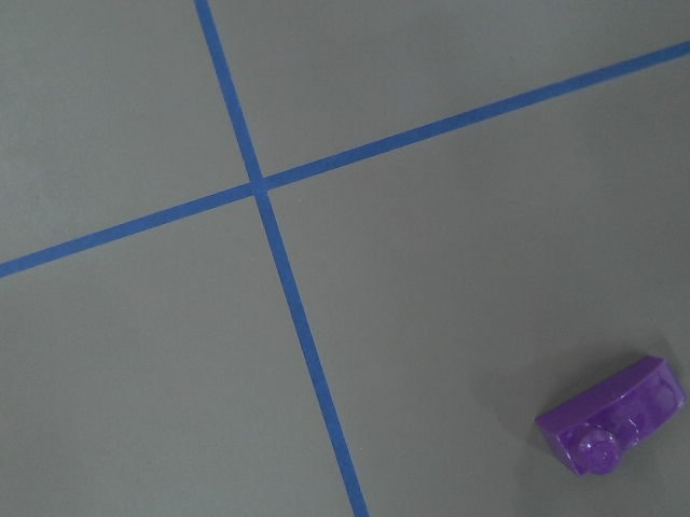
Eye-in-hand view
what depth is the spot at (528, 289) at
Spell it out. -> thirty-six centimetres
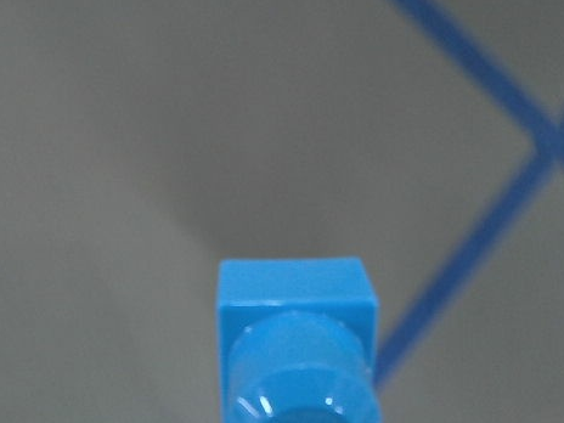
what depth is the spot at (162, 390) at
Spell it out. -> twenty centimetres
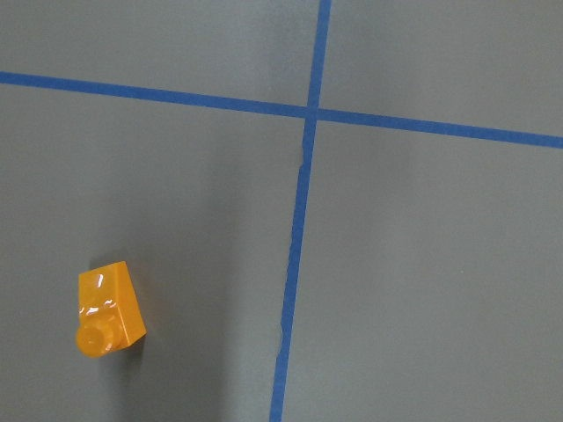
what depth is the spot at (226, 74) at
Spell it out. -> thirty-five centimetres
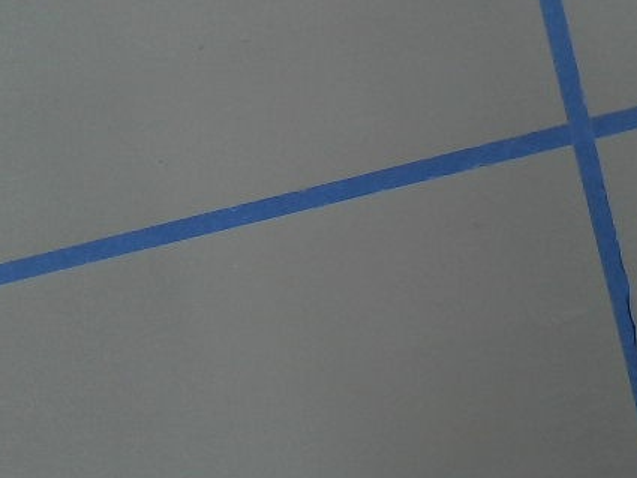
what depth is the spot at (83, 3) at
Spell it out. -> thirty-six centimetres
